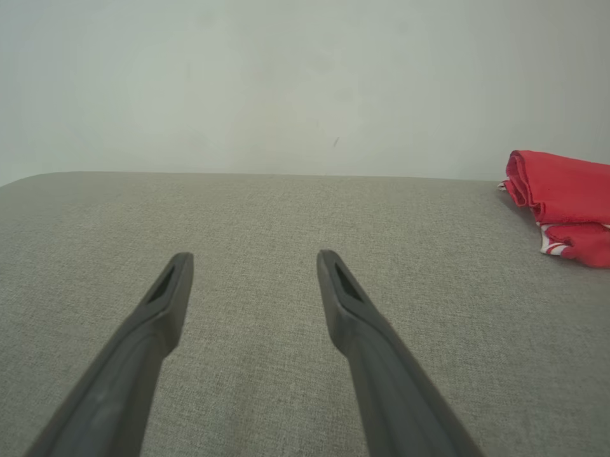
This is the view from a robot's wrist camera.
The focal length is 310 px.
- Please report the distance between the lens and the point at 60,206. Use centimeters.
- approx. 36 cm
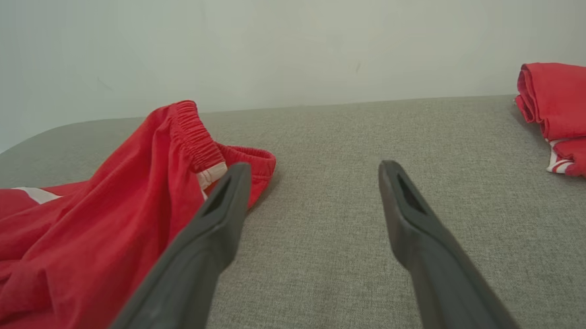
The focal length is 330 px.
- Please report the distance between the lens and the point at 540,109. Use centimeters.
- approx. 25 cm
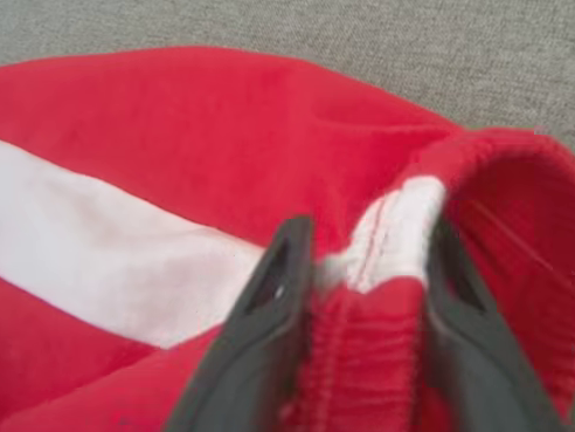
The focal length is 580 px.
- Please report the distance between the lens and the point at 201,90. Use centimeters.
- approx. 17 cm
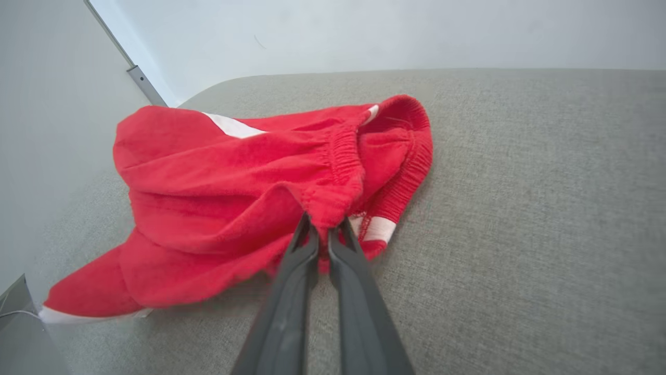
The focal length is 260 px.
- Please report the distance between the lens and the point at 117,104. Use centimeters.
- approx. 88 cm
